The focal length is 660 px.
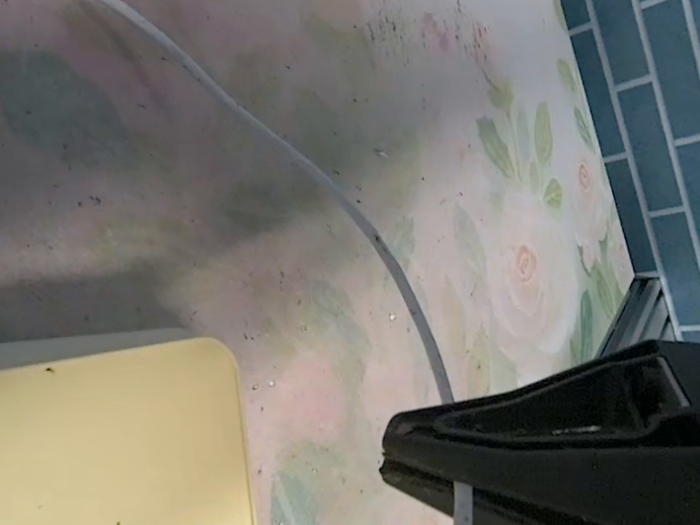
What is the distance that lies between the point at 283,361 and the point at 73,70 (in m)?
0.12

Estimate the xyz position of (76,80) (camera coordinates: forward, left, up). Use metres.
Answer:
(0.220, 0.086, 0.055)

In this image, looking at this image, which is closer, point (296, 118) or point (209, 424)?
point (209, 424)

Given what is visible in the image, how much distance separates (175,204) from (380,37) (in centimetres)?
16.1

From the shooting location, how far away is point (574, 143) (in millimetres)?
554

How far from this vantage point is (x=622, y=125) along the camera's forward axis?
0.61m

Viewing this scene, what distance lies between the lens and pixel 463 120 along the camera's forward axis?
403 mm

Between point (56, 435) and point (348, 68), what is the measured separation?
213 mm

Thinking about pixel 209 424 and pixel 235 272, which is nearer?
pixel 209 424

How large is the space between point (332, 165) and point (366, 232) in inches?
1.38

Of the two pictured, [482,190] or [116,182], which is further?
[482,190]

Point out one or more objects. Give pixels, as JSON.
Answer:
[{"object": "white charging cable", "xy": [406, 280]}]

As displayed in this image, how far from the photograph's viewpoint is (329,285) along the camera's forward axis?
0.29 meters

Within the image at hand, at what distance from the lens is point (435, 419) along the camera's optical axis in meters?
0.17

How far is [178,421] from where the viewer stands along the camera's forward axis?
0.19 metres

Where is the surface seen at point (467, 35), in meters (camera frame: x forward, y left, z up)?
(0.422, -0.077, 0.138)

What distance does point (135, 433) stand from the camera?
0.18 metres

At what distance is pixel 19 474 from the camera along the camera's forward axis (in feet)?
0.54
